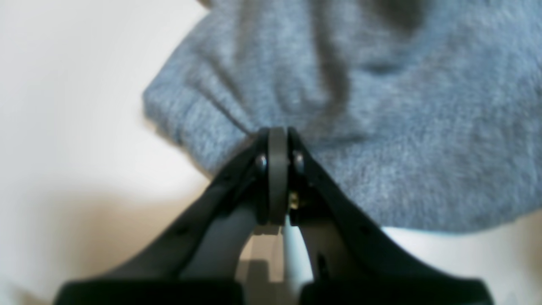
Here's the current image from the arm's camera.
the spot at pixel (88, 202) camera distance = 127 millimeters.
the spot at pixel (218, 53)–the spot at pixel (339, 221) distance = 119 millimeters.
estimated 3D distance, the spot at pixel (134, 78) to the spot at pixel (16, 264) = 121 millimeters.
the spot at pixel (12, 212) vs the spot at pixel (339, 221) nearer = The spot at pixel (339, 221).
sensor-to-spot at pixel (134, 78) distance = 138 millimeters.
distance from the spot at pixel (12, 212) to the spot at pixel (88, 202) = 45 millimeters.
